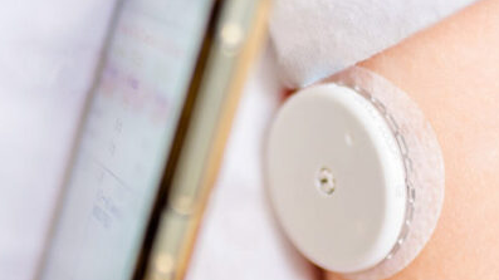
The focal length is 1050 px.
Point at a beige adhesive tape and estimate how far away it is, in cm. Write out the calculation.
Pixel: (353, 175)
Edges: (331, 77), (380, 278)
Size in the image = sqrt((380 - 331)**2 + (278 - 77)**2) = 207 px
True size ~ 4.1 cm
Distance from the camera = focal length * true size / size in the image = 1050 * 4.1 / 207 = 20.8 cm
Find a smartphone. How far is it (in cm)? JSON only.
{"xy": [135, 183], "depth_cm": 19.2}
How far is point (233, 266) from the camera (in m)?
0.24
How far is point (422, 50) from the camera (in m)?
0.20
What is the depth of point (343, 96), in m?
0.21
